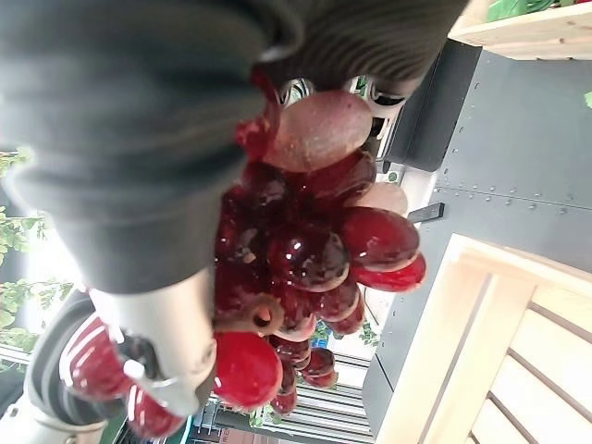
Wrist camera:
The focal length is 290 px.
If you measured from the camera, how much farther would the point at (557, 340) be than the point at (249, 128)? ~25.8 centimetres
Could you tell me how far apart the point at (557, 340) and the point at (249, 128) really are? ~44.6 centimetres
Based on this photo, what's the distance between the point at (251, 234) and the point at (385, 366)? ~85.7 centimetres
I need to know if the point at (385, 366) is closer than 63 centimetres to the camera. Nope
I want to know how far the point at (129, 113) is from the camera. ~4.1 centimetres
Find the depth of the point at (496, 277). ~36.8 centimetres
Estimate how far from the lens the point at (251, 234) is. ~9.7 centimetres
